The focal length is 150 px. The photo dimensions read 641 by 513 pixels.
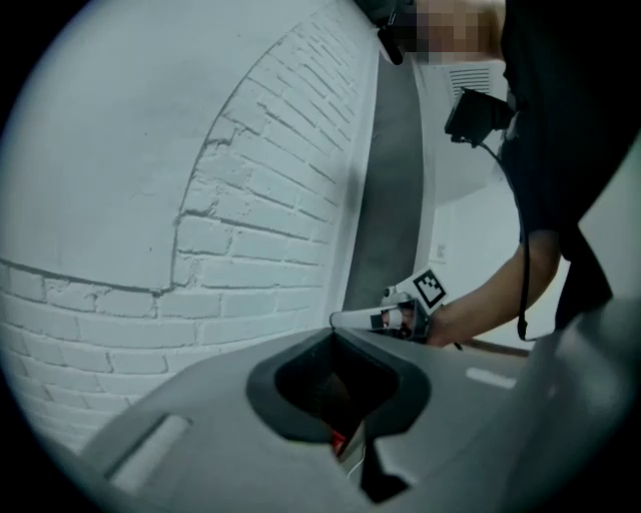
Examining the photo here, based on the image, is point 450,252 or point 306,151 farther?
point 450,252

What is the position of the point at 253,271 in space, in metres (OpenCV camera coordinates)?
(-0.147, 0.033, 0.300)

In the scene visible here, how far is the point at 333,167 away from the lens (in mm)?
416

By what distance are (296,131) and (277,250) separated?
0.299 meters

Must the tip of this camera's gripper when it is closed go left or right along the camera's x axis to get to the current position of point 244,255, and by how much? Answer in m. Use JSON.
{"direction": "left", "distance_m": 0.165}

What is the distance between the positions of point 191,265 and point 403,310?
351 millimetres

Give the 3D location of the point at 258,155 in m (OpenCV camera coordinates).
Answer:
(-0.132, -0.203, 0.261)

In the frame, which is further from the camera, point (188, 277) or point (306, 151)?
point (306, 151)

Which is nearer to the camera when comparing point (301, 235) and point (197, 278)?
point (197, 278)

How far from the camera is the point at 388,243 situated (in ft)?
1.391

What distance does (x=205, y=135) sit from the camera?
179mm

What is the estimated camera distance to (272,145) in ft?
0.906

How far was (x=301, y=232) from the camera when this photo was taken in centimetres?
37.7

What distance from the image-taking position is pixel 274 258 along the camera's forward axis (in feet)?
1.093

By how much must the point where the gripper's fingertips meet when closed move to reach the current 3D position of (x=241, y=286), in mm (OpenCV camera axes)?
(-175, 9, 173)

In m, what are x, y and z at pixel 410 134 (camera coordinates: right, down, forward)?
(0.295, -0.413, 0.391)

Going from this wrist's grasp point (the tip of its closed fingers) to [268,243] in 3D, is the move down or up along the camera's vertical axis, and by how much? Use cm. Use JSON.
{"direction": "up", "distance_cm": 7.8}

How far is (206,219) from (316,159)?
0.309m

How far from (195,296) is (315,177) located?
38.5 cm

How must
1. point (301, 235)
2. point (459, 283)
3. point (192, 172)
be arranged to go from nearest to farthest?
point (192, 172) < point (301, 235) < point (459, 283)

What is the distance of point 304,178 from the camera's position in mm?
354

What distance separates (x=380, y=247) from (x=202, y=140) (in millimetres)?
490

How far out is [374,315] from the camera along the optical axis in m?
0.202

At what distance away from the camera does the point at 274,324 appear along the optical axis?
35.1cm

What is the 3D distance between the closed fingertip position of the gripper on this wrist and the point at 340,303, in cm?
40.0

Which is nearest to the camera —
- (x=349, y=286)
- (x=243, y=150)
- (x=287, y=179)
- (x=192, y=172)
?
(x=192, y=172)

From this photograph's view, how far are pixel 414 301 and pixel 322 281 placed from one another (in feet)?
0.967
